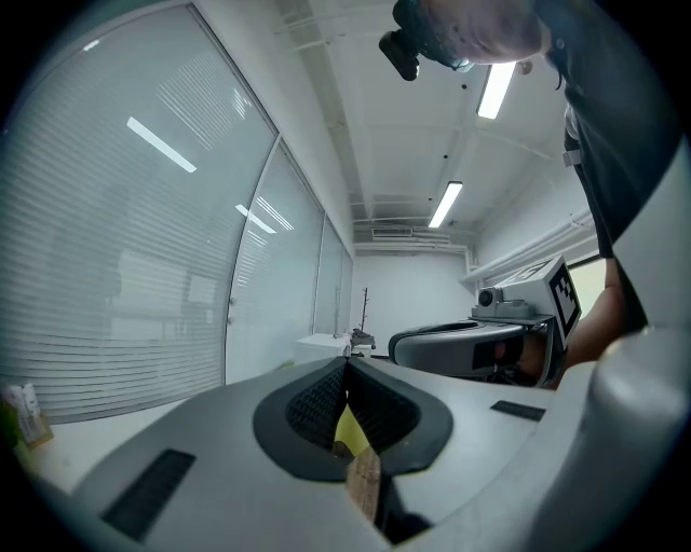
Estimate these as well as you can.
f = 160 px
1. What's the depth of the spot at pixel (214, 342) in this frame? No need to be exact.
60 cm
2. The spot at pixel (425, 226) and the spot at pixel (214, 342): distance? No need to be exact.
407 cm
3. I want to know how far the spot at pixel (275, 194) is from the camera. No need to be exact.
101 cm
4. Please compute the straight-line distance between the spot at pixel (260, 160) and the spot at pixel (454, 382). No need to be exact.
123 cm
